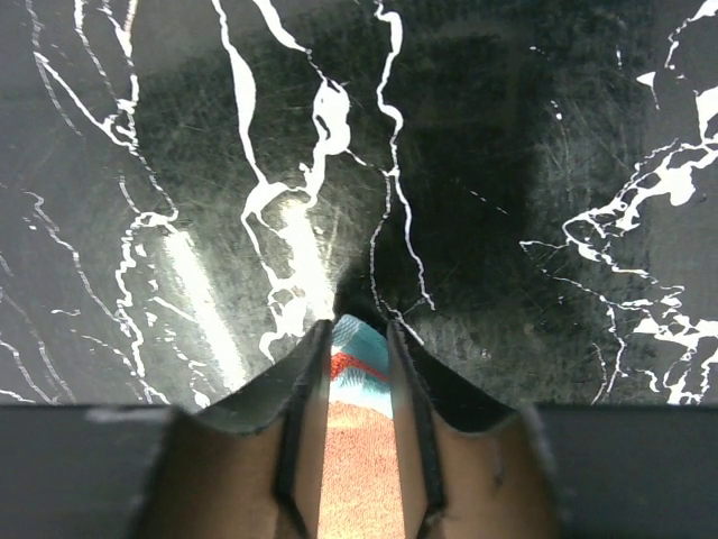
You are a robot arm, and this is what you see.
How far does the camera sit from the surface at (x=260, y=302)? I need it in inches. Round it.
Around 6 in.
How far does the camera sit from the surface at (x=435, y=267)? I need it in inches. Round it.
Around 6 in.
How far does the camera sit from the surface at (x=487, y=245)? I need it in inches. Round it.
Around 5 in.
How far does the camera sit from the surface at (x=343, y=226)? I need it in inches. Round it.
Around 6 in.
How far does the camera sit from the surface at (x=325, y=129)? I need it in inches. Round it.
Around 5 in.
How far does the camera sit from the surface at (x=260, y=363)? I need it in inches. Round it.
Around 7 in.
